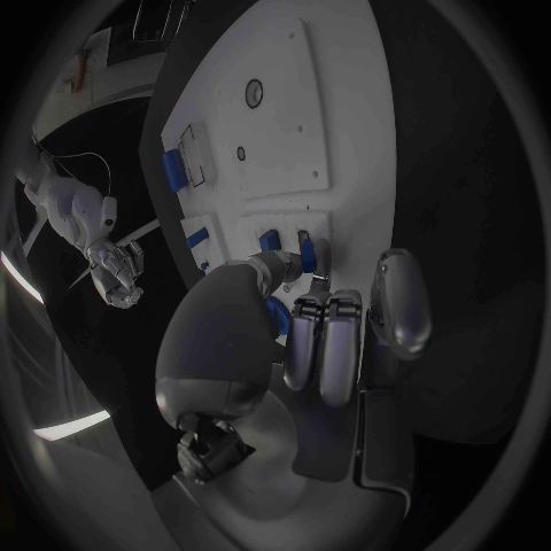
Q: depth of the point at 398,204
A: Close to 9.0 cm.
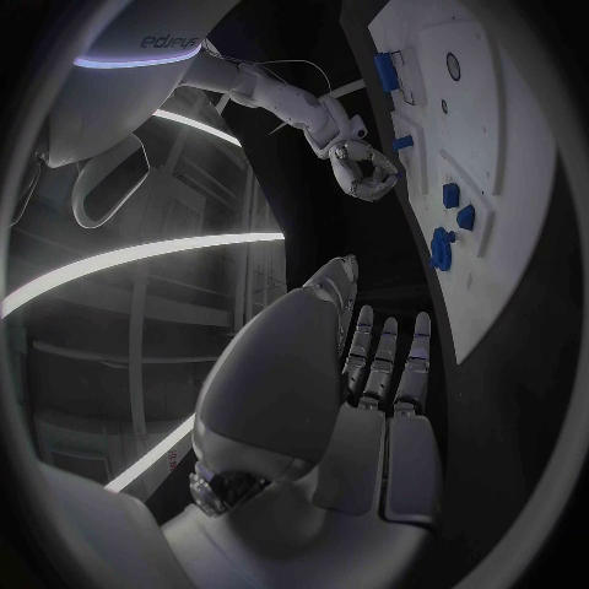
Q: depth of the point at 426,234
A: Close to 29.0 cm.
